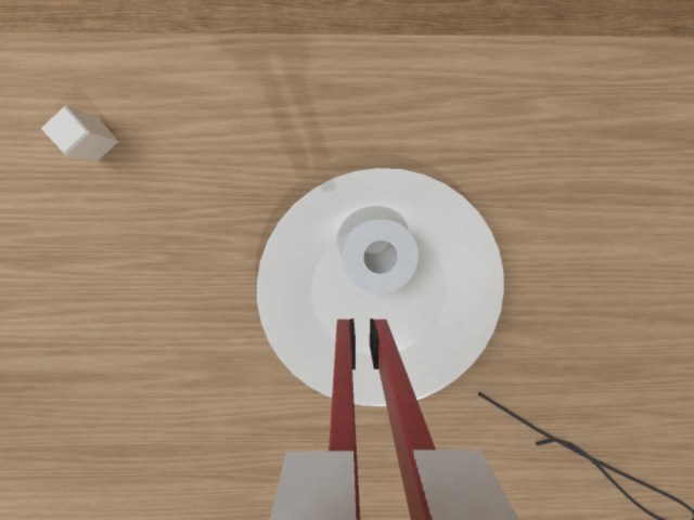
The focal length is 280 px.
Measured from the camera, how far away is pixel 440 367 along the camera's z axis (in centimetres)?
29.7

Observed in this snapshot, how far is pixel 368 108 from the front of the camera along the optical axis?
0.262 metres

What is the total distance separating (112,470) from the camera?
1.081 feet

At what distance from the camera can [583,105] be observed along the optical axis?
0.266m

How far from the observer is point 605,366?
317 mm

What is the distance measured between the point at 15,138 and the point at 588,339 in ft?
2.015

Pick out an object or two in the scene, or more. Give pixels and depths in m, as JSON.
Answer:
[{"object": "plate", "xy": [416, 313], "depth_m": 0.297}, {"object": "block", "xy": [79, 134], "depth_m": 0.231}]

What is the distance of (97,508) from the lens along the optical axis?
33.9cm

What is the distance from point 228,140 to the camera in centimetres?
26.5

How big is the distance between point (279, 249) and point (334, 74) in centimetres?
17.0

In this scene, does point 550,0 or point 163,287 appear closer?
point 163,287

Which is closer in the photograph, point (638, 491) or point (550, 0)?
point (638, 491)

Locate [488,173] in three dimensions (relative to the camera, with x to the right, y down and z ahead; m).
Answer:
(0.139, -0.085, 0.275)

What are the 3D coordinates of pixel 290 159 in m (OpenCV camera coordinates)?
(-0.055, -0.097, 0.269)

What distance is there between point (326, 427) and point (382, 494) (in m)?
0.117

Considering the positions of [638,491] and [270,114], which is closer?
[270,114]

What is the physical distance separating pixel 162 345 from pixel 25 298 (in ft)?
0.471

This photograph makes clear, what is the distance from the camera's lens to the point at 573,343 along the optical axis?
0.311 metres
